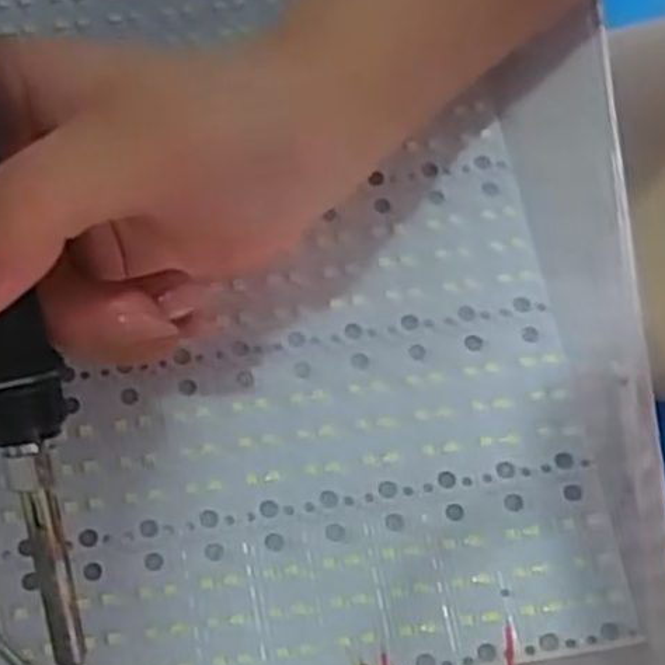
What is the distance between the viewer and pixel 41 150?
0.195m

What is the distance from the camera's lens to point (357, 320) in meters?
0.279

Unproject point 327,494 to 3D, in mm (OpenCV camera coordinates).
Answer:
(-1, 44, 259)

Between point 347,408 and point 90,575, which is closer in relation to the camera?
point 90,575

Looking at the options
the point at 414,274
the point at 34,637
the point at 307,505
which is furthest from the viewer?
the point at 414,274

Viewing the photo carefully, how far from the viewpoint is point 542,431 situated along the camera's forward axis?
27.2 centimetres

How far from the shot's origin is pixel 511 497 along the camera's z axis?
26.4 centimetres

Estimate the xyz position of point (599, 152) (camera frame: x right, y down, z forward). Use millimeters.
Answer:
(80, -53, 322)

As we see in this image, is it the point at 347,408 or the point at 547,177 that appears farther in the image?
the point at 547,177

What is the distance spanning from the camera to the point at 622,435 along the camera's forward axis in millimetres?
277

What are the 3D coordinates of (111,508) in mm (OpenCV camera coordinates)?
(-58, 46, 250)

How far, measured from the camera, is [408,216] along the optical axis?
0.295m

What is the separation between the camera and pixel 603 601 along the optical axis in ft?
0.840

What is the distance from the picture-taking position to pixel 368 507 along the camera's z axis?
25.9 centimetres

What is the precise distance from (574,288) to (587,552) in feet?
0.252

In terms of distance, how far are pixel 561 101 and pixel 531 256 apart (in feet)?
0.192

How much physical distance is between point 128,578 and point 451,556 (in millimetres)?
85

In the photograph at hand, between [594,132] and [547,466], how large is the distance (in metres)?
0.113

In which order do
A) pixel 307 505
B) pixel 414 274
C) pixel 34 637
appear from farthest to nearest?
pixel 414 274
pixel 307 505
pixel 34 637

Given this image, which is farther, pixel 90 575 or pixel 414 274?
pixel 414 274

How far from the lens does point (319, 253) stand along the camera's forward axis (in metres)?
0.288

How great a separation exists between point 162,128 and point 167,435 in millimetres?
86

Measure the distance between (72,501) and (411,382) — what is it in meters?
0.098
